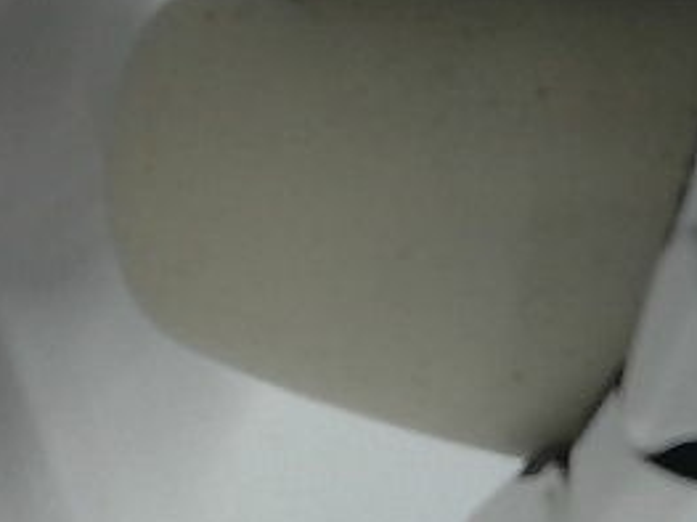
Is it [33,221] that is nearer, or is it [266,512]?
[33,221]

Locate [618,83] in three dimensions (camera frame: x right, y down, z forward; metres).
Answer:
(0.024, -0.016, 0.109)

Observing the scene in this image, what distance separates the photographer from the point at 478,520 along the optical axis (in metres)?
0.132

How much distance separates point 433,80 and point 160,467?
0.411 ft

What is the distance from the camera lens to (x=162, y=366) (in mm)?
225

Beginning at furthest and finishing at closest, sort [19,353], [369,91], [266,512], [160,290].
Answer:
[266,512] > [19,353] > [160,290] > [369,91]

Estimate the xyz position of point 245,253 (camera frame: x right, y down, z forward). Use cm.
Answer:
(-1.1, -0.1, 13.1)

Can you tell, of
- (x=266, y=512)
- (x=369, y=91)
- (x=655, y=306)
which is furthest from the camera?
(x=266, y=512)

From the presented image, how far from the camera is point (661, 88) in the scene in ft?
0.351

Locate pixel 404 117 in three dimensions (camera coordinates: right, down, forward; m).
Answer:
(0.005, -0.014, 0.120)

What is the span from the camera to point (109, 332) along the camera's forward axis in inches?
8.25

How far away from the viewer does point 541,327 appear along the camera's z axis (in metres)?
0.115

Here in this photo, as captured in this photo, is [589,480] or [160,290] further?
[160,290]

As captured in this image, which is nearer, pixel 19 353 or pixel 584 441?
pixel 584 441

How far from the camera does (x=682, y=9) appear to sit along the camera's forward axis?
107 mm

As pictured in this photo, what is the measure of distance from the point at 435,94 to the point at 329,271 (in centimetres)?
2.1

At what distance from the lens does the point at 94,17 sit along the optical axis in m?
0.205

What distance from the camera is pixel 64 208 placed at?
0.198m

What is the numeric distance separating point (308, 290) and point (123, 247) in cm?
2.9

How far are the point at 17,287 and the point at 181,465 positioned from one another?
58 millimetres

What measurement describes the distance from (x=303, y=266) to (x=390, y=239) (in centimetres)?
1.1

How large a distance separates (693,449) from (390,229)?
39 mm

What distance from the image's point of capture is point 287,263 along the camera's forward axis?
0.128 m
